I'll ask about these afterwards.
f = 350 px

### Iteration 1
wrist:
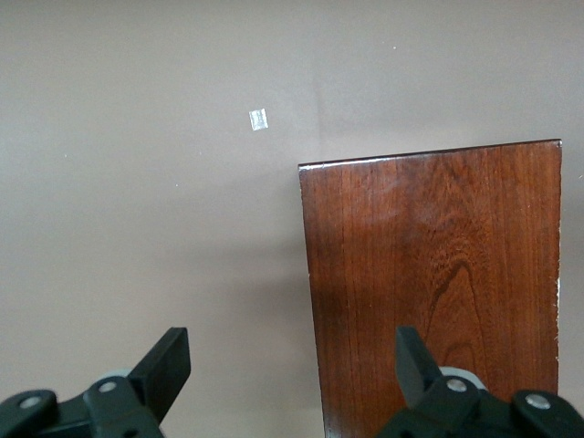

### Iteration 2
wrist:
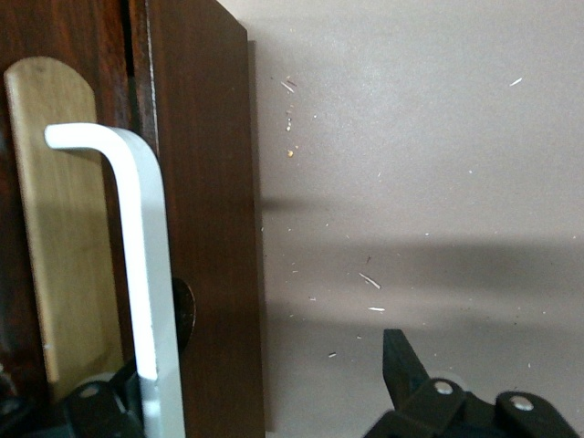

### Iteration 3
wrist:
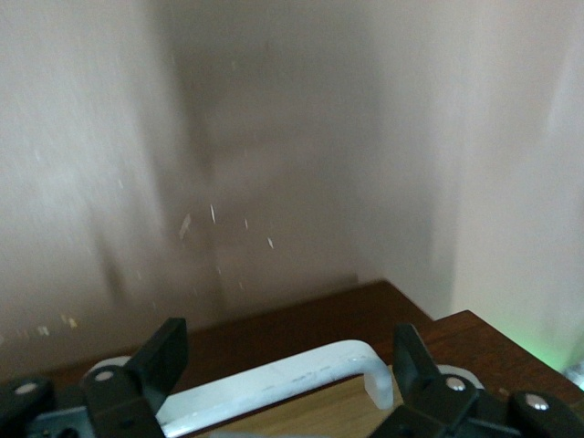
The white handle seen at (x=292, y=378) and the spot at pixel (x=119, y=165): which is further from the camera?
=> The spot at pixel (x=119, y=165).
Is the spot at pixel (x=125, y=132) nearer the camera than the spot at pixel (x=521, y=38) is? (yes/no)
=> Yes.
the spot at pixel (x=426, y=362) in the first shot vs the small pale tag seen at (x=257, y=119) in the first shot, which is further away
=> The small pale tag seen at (x=257, y=119) in the first shot.
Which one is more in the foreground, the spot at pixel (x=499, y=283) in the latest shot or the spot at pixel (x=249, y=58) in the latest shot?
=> The spot at pixel (x=249, y=58) in the latest shot.
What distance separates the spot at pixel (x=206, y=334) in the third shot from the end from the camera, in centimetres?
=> 60.1 centimeters.
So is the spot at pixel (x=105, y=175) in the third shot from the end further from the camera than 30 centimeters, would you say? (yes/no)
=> Yes.
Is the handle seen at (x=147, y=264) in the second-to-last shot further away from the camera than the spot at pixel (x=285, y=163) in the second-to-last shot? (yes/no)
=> No.
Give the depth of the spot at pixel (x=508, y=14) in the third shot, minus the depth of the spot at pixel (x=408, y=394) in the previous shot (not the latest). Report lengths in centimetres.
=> 16.1 centimeters.
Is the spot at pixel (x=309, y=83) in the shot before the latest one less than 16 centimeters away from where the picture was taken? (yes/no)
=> No.
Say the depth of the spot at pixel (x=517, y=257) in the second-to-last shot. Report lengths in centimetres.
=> 21.8 centimeters.
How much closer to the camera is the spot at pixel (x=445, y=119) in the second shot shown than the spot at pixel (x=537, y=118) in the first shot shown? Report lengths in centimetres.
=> 31.5 centimeters.
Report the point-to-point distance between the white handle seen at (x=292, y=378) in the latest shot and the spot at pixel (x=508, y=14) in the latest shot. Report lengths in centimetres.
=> 31.7 centimeters.
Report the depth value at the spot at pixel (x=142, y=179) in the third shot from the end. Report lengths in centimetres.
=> 56.3 centimeters.
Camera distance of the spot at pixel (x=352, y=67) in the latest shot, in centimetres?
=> 25.4 centimeters.
